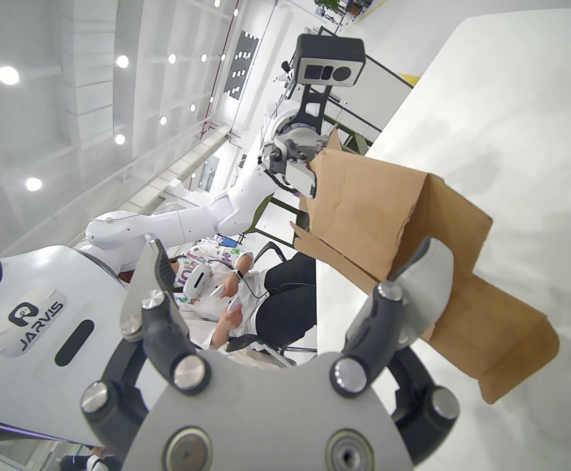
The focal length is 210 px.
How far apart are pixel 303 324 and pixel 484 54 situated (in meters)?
0.841

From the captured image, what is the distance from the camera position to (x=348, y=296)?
39.7 cm

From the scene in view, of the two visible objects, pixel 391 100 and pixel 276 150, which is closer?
pixel 276 150

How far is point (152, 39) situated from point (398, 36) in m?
4.428

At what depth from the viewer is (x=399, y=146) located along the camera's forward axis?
16.39 inches

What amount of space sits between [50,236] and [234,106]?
5213 mm

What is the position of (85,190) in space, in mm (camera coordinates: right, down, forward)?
(-3939, -639, 4039)

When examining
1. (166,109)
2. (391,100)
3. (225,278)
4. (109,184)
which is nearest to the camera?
(225,278)

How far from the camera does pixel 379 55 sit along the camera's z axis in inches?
82.67

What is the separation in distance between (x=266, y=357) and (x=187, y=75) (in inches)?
243.38

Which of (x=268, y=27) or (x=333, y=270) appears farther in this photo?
(x=268, y=27)

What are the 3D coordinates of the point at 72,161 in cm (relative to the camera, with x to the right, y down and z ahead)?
(-387.2, -111.5, 366.0)

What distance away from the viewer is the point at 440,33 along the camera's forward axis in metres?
1.262

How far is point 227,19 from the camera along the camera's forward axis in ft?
16.413

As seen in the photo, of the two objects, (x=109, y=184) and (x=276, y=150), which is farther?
(x=109, y=184)

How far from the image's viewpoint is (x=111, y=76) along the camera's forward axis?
3692 millimetres

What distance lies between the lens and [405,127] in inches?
16.46

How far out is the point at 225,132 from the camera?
6.221 m

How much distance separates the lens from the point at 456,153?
0.922ft

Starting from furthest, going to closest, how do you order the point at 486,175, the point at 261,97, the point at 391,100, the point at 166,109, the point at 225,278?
the point at 261,97, the point at 166,109, the point at 391,100, the point at 225,278, the point at 486,175

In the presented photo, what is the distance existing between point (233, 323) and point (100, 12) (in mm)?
5112

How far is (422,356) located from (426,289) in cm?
22.3

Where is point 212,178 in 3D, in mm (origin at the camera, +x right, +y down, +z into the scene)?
(-1957, -1263, 6015)
